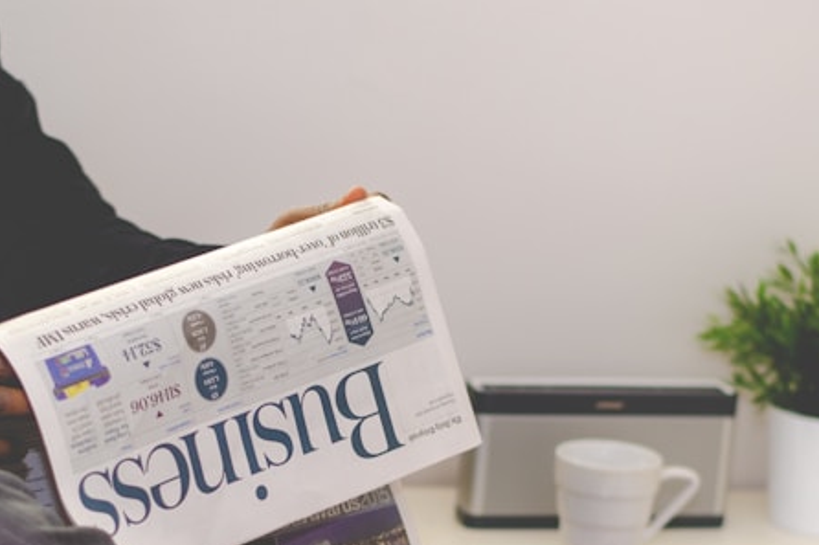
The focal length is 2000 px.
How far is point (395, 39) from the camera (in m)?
1.900
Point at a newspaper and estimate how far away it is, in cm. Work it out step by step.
Position in the image: (243, 386)
Endpoints: (44, 444), (445, 327)
Span in pixels = sqrt((445 - 44)^2 + (444 - 327)^2) = 418 px
Physical span: about 30.7 cm
Depth = focal length * physical span / span in pixels = 2000 * 30.7 / 418 = 146.9 cm
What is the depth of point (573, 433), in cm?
190.6
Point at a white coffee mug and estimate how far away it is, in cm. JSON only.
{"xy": [614, 500], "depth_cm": 179.3}
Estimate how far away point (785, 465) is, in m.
1.937
